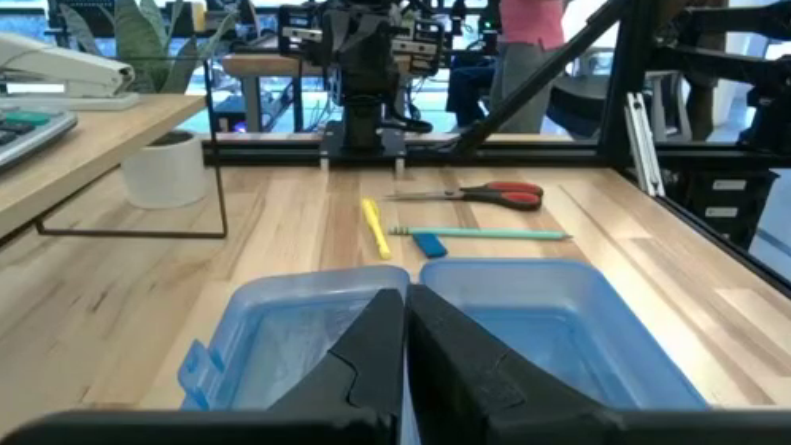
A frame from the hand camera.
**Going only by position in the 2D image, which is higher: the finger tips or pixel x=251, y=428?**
the finger tips

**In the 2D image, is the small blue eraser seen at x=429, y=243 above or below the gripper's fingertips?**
above

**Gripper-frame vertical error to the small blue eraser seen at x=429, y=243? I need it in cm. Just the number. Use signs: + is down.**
14.1

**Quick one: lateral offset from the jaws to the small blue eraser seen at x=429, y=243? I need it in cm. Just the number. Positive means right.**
6.2

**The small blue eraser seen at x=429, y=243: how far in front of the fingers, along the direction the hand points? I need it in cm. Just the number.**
37.5

